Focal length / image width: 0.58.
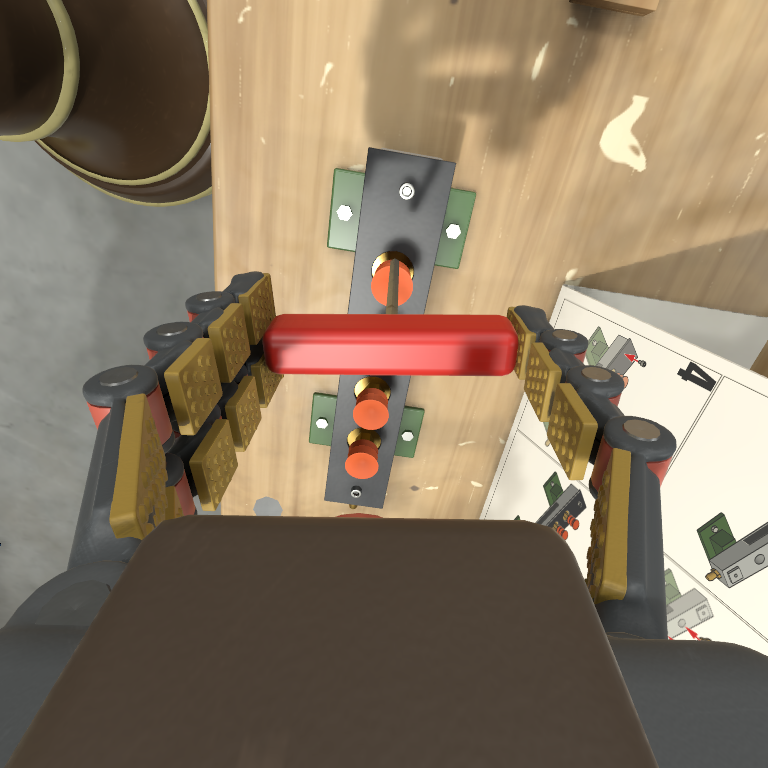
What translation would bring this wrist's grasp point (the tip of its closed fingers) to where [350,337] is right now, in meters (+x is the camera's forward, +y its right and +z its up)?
(-0.011, -0.014, 0.001)

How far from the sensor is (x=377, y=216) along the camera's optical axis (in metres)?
0.306

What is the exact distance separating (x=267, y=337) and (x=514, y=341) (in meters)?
0.084

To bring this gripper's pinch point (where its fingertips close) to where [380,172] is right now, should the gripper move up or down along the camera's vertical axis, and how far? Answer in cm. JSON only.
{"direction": "up", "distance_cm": 12.0}

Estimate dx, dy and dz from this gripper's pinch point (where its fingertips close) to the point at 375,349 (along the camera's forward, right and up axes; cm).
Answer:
(-1.0, -0.5, -0.3)

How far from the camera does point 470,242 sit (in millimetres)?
374

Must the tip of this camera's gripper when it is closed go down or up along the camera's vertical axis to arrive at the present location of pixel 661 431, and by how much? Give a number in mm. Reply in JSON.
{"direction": "down", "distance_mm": 25}

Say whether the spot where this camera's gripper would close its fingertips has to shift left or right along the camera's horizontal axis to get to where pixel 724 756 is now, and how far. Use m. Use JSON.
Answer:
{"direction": "right", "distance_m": 0.026}

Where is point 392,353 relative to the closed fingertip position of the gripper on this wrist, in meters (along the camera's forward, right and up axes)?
(-0.010, 0.001, -0.004)

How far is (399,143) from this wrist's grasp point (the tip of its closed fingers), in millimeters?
237

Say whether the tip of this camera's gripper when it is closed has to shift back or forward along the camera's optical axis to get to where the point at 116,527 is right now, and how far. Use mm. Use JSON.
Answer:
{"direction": "back", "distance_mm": 101}

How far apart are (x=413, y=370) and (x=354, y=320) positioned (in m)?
0.028

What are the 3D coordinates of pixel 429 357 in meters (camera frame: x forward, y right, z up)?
(0.159, 0.016, 0.009)

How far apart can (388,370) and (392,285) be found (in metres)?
0.071

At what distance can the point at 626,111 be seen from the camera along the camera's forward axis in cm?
32.6

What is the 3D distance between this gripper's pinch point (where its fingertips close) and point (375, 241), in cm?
16.8

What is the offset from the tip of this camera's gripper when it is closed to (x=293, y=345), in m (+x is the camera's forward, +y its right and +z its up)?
(-0.010, -0.033, -0.001)

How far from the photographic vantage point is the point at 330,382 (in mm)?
442

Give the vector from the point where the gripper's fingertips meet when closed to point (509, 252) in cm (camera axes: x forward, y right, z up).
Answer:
(20.8, 10.1, 9.3)

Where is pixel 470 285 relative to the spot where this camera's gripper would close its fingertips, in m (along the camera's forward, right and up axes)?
(0.223, 0.071, 0.069)
